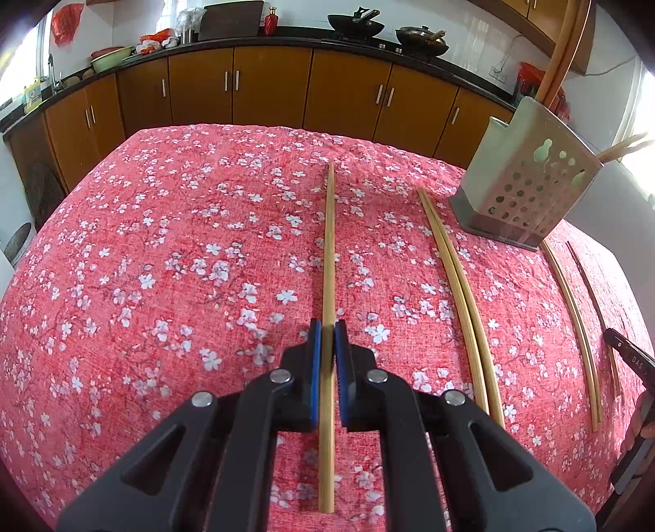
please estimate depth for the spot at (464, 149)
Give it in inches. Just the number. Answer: 47.2
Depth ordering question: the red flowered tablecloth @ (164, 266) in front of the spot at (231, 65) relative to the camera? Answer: yes
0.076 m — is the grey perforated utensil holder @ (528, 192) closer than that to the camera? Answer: no
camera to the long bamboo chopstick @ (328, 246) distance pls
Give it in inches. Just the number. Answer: 6.5
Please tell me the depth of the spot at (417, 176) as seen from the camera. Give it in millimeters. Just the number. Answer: 258
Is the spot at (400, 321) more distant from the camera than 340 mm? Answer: no
